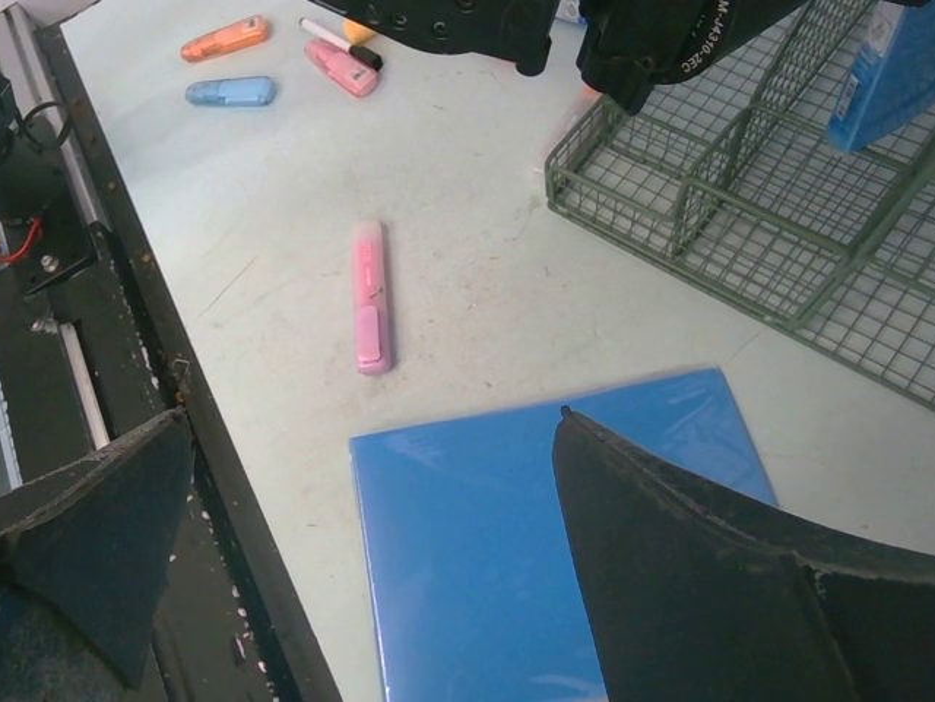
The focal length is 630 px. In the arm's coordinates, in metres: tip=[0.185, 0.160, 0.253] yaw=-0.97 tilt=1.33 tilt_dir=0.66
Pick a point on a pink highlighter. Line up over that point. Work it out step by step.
Pink highlighter: at (374, 361)
Going straight down, the gripper lands at: (468, 551)
Gap right in the image ≈ -0.054 m
Gap up in the image ≈ 0.121 m
Image right, in the arm's axes = (cos(yaw), sin(yaw)) = (cos(-0.97), sin(-0.97)) = (0.565, -0.825)
Image up, in the arm's axes = (-sin(yaw), cos(yaw)) = (0.825, 0.565)
Move = gap right × image right + gap up × image up = -0.054 × (0.565, -0.825) + 0.121 × (0.825, 0.565) = (0.069, 0.113) m
Goal = tip + move = (0.185, 0.160) + (0.069, 0.113) = (0.254, 0.273) m
Distance to move = √(0.069² + 0.113²) = 0.132 m
Lined up to begin with (within 0.02 m)? 0.132 ≥ 0.02, so no
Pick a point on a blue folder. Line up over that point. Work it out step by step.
Blue folder: at (478, 603)
Going straight down, the gripper lands at: (468, 551)
Gap right in the image ≈ 0.004 m
Gap up in the image ≈ -0.027 m
Image right, in the arm's axes = (cos(yaw), sin(yaw)) = (cos(-0.97), sin(-0.97)) = (0.565, -0.825)
Image up, in the arm's axes = (-sin(yaw), cos(yaw)) = (0.825, 0.565)
Move = gap right × image right + gap up × image up = 0.004 × (0.565, -0.825) + (-0.027) × (0.825, 0.565) = (-0.020, -0.019) m
Goal = tip + move = (0.185, 0.160) + (-0.020, -0.019) = (0.165, 0.141) m
Distance to move = √((-0.020)² + (-0.019)²) = 0.028 m
Lined up to begin with (within 0.02 m)? 0.028 ≥ 0.02, so no
